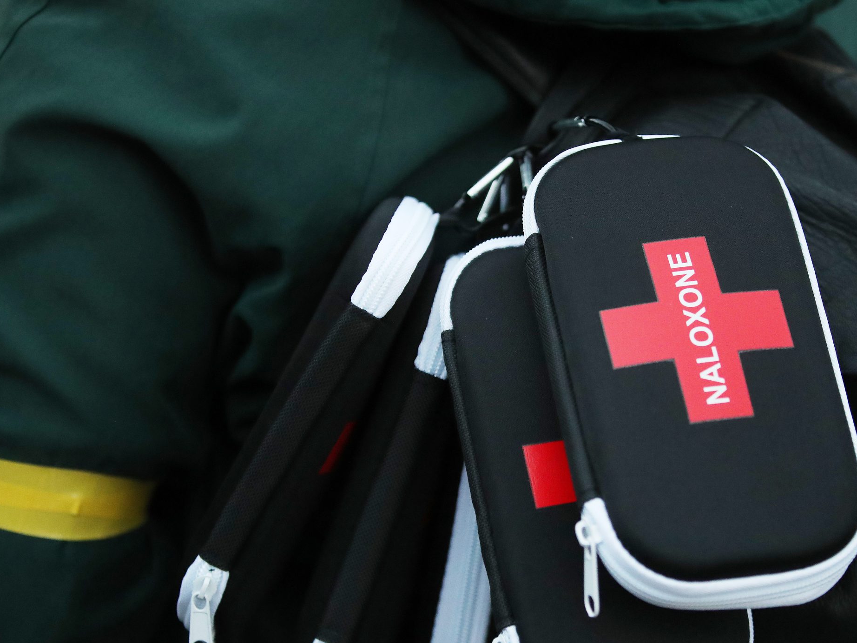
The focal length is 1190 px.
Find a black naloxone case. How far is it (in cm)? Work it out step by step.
Position in the image: (695, 373)
Edges: (627, 141), (759, 605)
Apparent size = sqrt((759 - 627)**2 + (605 - 141)**2) = 482 px
Physical size ~ 16.6 cm
Depth = focal length * physical size / apparent size = 1190 * 16.6 / 482 = 41.0 cm
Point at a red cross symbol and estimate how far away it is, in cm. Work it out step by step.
Position in the image: (696, 330)
Edges: (643, 247), (753, 413)
Apparent size = sqrt((753 - 643)**2 + (413 - 247)**2) = 199 px
Physical size ~ 6.9 cm
Depth = focal length * physical size / apparent size = 1190 * 6.9 / 199 = 41.3 cm
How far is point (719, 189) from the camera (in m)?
0.443
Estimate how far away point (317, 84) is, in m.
0.463
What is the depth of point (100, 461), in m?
0.462
